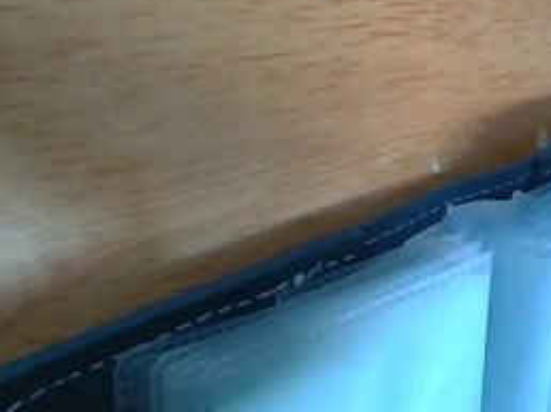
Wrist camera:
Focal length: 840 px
(1) What is the depth value of the point at column 334, row 163 (inches)?
Solution: 4.6
(2) What is the depth value of the point at column 229, row 20 (inches)?
Solution: 3.9
(3) What is the depth value of the point at column 48, row 41 (inches)?
Solution: 3.3
(4) What is the depth value of the point at column 35, row 82 (inches)?
Solution: 3.3
